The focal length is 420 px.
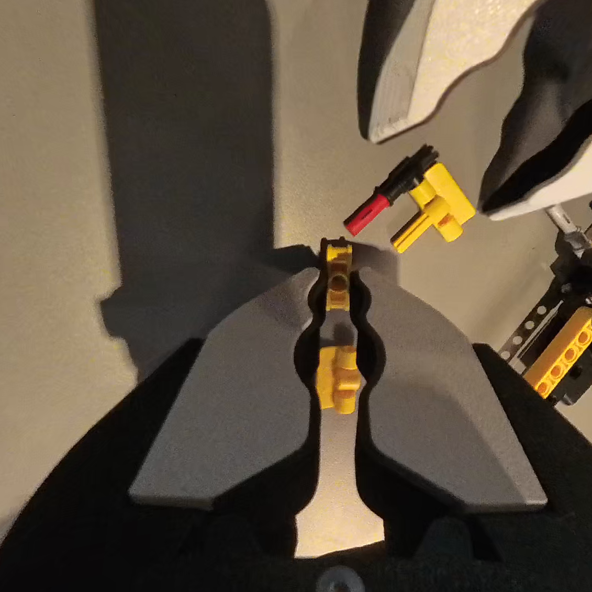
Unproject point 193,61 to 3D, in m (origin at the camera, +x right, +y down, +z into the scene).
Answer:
(-0.029, -0.068, 0.128)

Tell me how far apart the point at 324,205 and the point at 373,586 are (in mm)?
115

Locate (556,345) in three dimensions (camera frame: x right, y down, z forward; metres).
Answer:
(0.099, 0.019, 0.149)

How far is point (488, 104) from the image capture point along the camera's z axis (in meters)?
0.145

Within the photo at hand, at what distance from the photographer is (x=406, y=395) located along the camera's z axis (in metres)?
0.080

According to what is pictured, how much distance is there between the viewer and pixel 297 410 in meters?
0.078

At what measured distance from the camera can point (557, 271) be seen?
16.5cm

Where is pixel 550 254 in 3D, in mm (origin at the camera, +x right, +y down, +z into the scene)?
(105, -17, 162)

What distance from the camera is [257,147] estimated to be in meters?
0.136

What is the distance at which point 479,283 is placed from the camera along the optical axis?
0.160 meters

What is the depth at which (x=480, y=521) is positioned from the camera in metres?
0.059

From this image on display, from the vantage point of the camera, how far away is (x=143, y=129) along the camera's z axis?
0.130 m

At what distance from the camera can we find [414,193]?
0.143 meters
